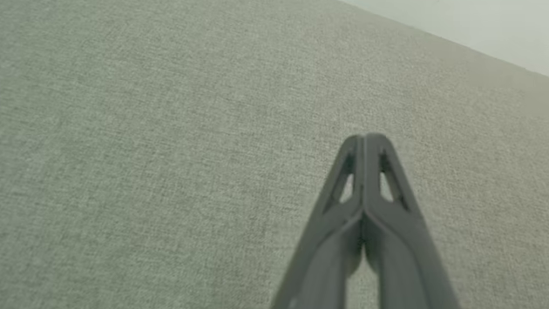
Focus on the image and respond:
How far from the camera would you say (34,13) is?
25.3 centimetres

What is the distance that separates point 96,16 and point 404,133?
19.6cm

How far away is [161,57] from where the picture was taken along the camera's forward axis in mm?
250

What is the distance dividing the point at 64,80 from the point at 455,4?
0.519 metres

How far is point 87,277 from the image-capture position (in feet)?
0.528

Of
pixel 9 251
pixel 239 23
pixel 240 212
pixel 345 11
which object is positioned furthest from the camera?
pixel 345 11

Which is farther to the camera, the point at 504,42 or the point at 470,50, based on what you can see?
the point at 504,42

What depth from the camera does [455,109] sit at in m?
0.289

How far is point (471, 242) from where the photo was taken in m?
0.208

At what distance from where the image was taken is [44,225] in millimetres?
170

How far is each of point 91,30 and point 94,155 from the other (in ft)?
0.312

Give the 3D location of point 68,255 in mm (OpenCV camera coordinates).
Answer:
(-70, 34, 164)

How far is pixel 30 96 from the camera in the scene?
8.22 inches

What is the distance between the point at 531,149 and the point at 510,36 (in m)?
0.381

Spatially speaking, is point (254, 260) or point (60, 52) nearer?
point (254, 260)

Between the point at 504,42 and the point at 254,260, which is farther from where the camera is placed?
the point at 504,42

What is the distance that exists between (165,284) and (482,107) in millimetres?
253

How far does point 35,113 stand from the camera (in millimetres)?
203

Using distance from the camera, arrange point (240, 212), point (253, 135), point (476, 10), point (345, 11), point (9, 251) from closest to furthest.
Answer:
point (9, 251) < point (240, 212) < point (253, 135) < point (345, 11) < point (476, 10)

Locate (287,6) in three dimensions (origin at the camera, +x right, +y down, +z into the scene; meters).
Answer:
(0.009, -0.123, 0.349)

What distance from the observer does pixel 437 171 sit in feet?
0.775

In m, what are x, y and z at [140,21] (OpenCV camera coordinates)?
(-0.082, -0.082, 0.271)

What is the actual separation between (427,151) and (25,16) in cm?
23.7
